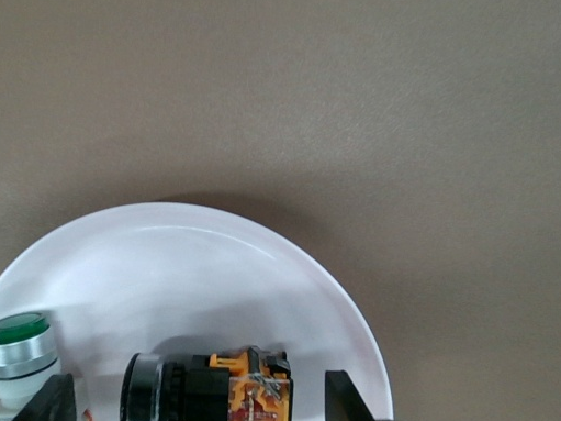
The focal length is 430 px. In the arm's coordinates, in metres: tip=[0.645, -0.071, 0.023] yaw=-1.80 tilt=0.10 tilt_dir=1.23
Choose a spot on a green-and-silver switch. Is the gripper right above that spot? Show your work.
Green-and-silver switch: pixel (20, 356)
Spot straight below the gripper: (204, 363)
Gap right in the picture ≈ -0.078 m
Gap up in the picture ≈ 0.003 m
Picture right, in the arm's axes = (cos(yaw), sin(yaw)) = (cos(-1.80), sin(-1.80)) = (-0.227, -0.974)
Picture up, in the arm's axes = (-sin(yaw), cos(yaw)) = (0.974, -0.227)
Move = gap right × picture right + gap up × picture up = -0.078 × (-0.227, -0.974) + 0.003 × (0.974, -0.227) = (0.021, 0.075) m
Target = tip + move = (0.645, -0.071) + (0.021, 0.075) = (0.666, 0.004) m
Distance to move = √(0.021² + 0.075²) = 0.078 m
Lined up (within 0.02 m)? 0.078 ≥ 0.02, so no
